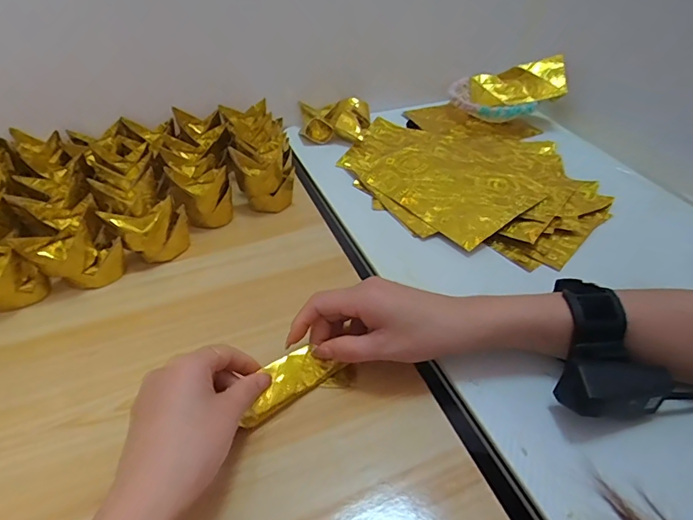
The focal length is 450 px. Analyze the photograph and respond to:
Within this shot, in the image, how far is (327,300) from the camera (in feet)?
1.077

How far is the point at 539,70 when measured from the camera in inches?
24.26

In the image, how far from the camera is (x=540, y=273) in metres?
0.425

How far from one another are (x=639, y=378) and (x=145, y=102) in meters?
0.592

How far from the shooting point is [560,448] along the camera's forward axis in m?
0.301

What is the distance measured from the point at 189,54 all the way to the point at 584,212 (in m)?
0.485

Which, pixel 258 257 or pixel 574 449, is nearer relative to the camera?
pixel 574 449

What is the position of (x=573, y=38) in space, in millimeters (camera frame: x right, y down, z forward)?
(280, -274, 558)

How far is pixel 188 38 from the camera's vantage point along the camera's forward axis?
0.521 metres

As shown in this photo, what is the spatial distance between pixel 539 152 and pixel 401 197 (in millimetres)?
201

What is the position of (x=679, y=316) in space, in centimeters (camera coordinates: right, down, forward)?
(23.0, 3.9, 31.3)

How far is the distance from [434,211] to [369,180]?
93 millimetres

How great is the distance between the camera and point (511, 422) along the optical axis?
0.314m

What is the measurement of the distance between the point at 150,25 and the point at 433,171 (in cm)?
36.2

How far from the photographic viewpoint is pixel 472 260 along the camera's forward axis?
17.26 inches

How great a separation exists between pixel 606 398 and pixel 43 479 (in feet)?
1.192

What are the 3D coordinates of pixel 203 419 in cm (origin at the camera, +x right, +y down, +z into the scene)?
(-8.0, 8.9, 25.3)

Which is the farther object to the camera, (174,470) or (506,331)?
(506,331)

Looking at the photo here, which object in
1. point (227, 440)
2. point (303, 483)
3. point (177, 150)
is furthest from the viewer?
point (177, 150)

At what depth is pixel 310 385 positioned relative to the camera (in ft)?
1.102

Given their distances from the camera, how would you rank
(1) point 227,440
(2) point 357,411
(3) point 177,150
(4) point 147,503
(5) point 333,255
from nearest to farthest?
(4) point 147,503, (1) point 227,440, (2) point 357,411, (5) point 333,255, (3) point 177,150

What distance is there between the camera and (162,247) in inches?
17.02

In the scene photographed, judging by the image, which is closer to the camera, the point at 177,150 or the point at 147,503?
the point at 147,503
